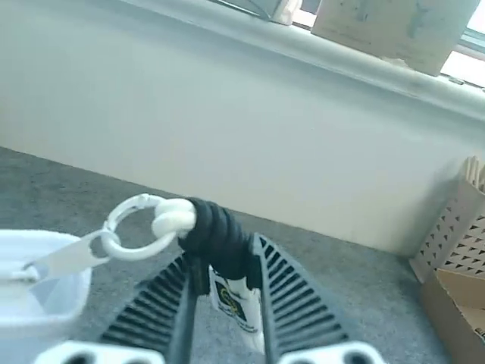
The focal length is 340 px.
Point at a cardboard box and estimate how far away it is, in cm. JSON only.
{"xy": [418, 32], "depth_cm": 39.9}
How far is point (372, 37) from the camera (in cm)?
39.9
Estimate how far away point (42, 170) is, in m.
0.467
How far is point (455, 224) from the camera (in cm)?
45.7
